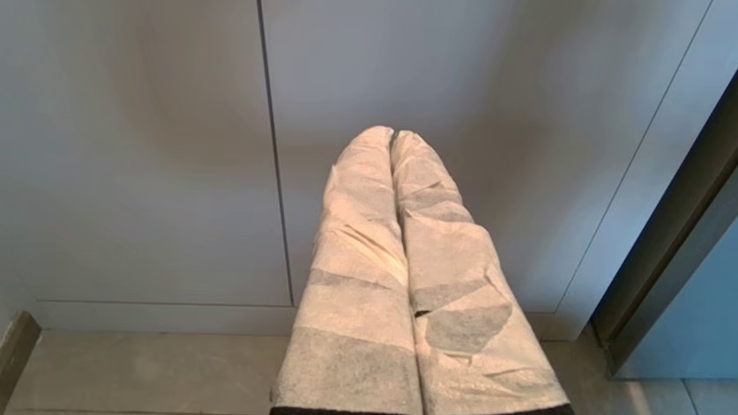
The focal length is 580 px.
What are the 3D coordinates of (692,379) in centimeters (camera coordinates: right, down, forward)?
(57.4, 30.4, 107.0)

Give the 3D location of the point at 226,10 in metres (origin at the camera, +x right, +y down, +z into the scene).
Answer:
(-0.146, -0.202, 0.573)

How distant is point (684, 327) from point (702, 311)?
0.160ft

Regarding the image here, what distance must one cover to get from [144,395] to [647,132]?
88.9 cm

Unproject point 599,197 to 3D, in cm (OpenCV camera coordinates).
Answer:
(31.4, -1.5, 81.0)

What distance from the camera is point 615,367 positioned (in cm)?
104.3

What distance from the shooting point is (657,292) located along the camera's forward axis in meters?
0.90

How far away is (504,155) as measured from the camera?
745 mm

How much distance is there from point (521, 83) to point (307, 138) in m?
0.26

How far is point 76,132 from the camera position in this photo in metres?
0.69

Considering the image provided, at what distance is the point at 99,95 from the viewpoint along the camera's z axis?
0.65 metres

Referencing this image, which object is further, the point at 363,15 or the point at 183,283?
the point at 183,283

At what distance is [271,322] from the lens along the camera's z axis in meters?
1.06

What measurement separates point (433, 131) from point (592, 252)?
1.203 ft

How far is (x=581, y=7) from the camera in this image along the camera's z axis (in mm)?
589

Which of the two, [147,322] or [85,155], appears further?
[147,322]

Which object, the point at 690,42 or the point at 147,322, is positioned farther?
the point at 147,322

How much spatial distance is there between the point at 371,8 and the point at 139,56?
0.26 metres

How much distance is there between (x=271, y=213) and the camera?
32.42 inches

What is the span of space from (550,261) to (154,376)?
70.6 centimetres

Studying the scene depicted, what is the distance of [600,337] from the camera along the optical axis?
1.08 meters
